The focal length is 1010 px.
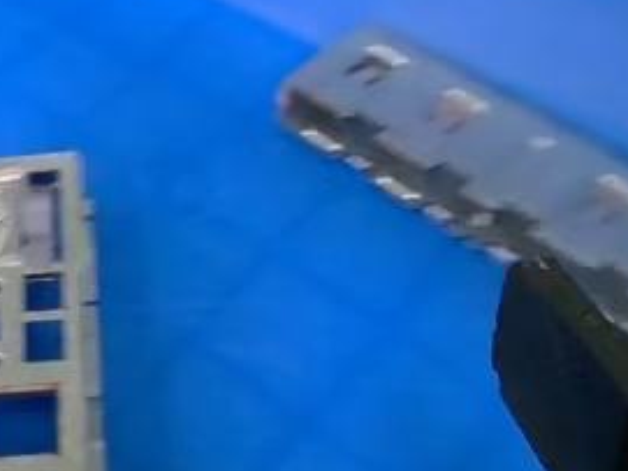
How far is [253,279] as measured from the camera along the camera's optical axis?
243 millimetres

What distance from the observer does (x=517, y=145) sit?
0.840ft

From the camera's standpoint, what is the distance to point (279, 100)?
279 mm

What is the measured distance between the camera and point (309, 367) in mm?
229

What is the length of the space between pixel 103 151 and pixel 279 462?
0.098 m

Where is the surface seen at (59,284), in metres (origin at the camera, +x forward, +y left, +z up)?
(0.220, 0.057, -0.011)

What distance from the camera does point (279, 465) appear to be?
21.5cm

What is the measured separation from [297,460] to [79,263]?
6.3cm

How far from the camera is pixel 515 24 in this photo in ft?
0.836

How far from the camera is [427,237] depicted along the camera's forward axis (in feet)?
0.833

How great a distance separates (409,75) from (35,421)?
0.133 meters

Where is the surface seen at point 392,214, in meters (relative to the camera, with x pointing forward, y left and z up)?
(0.257, -0.018, 0.005)

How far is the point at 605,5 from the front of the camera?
0.784 feet

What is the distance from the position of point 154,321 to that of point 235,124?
66 millimetres

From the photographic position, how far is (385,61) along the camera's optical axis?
0.889 ft

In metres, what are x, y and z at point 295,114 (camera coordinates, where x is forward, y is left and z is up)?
(0.267, 0.006, 0.031)
